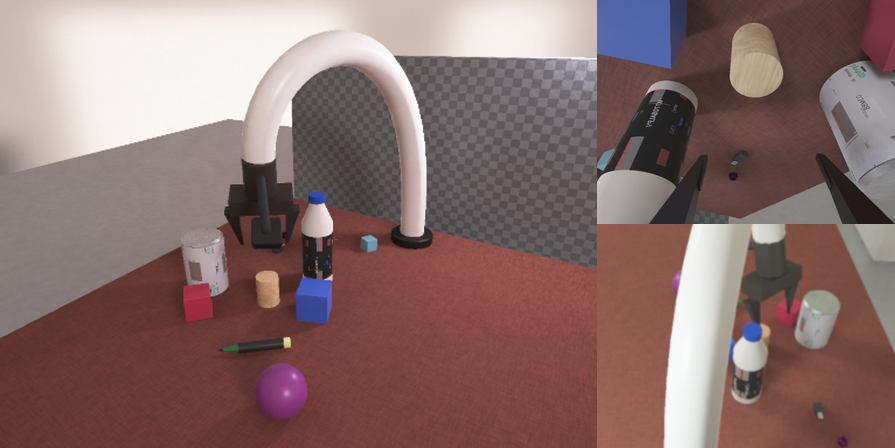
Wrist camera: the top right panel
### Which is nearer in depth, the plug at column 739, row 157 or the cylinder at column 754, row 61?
It looks like the cylinder is nearer.

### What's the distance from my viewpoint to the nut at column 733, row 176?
The camera is 34.2 cm from the nut at column 733, row 176.

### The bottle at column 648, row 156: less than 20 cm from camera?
yes

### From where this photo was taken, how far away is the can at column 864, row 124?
14.5 cm or so.

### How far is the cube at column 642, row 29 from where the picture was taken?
Close to 11.4 cm.

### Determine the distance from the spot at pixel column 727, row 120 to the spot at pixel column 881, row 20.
It comes to 18.4 cm.

